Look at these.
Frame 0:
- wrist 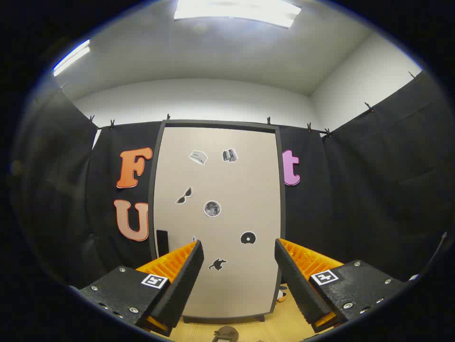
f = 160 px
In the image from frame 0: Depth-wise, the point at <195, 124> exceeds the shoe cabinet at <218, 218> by 8 centimetres.
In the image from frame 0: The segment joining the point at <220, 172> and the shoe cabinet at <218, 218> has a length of 14 centimetres.
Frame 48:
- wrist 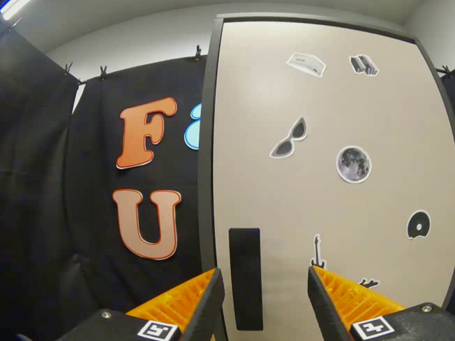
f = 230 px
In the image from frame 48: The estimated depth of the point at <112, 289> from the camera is 78 centimetres.
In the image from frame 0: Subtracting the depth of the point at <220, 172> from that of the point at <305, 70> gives 88 centimetres.
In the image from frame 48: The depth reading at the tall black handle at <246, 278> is 23 centimetres.
